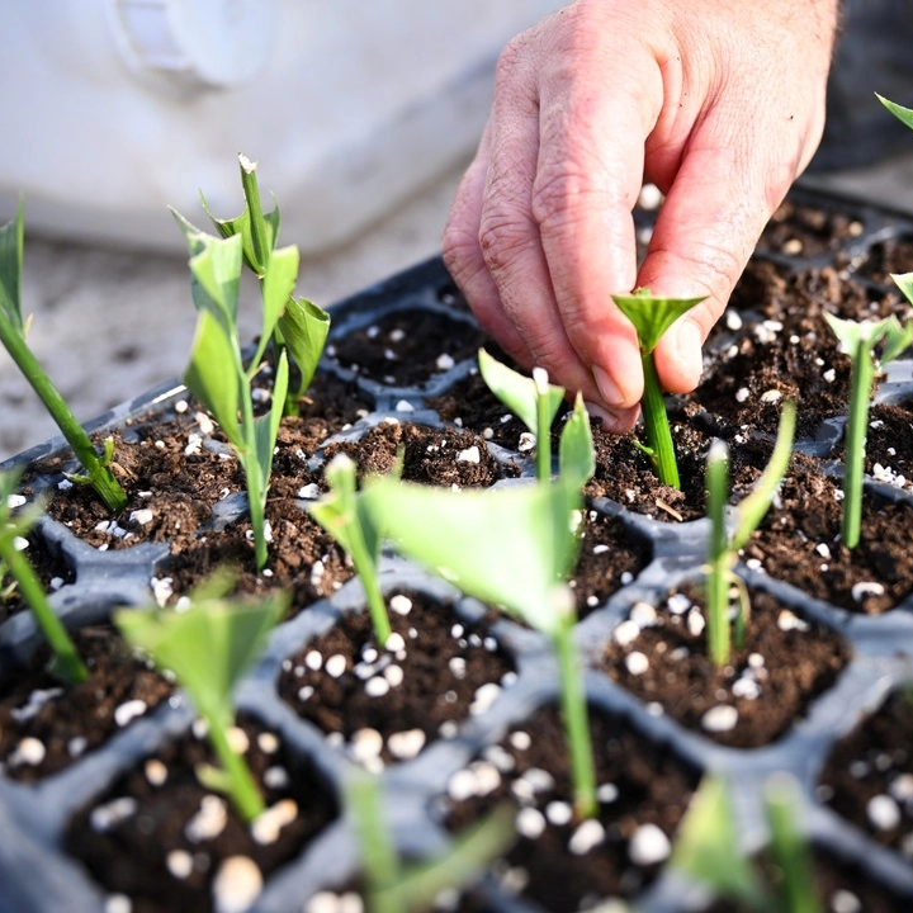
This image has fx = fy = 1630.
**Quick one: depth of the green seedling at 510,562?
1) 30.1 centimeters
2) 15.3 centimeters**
1

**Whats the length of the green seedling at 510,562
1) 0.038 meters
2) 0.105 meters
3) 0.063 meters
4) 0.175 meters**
3

